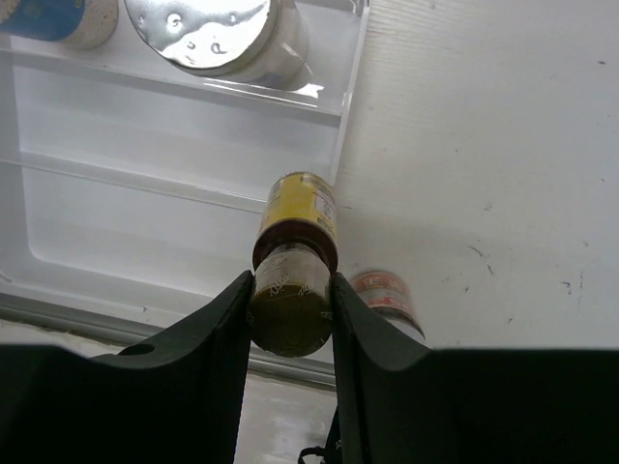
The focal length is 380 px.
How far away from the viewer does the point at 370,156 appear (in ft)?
0.99

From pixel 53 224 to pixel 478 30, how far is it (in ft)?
1.26

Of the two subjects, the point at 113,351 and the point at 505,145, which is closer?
the point at 505,145

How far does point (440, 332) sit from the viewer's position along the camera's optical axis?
34.8 cm

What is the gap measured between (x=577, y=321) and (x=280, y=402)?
288 mm

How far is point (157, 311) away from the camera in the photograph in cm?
32.1

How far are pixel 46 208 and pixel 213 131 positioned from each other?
17.0 cm

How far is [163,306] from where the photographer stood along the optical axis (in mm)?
326

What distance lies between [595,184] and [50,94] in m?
0.44

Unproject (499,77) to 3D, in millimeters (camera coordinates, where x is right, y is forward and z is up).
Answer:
(140, 277, 118)

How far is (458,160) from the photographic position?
298 mm

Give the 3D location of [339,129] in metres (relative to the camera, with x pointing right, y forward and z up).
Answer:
(0.022, 0.282, 0.081)

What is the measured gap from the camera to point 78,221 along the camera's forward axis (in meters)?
0.34

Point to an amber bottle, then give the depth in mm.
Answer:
[298,208], 168 mm

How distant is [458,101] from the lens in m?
0.28

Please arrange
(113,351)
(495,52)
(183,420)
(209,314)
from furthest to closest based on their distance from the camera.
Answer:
1. (113,351)
2. (495,52)
3. (209,314)
4. (183,420)

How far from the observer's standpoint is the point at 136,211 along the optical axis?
1.075 feet

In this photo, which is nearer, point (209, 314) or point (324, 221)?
point (209, 314)
